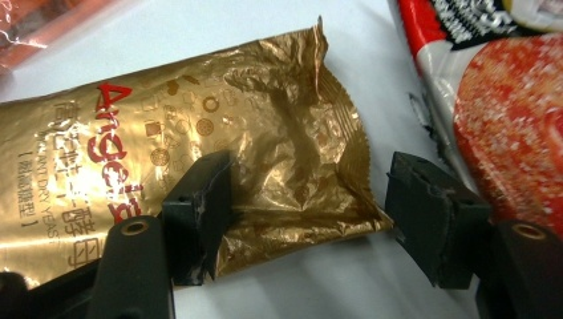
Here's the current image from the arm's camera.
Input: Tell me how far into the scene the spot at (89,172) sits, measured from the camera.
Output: about 0.098 m
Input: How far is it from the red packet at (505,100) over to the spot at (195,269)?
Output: about 0.103 m
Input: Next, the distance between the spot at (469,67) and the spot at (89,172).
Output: about 0.131 m
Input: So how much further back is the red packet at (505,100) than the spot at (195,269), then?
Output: about 0.020 m
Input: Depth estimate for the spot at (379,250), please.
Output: about 0.103 m
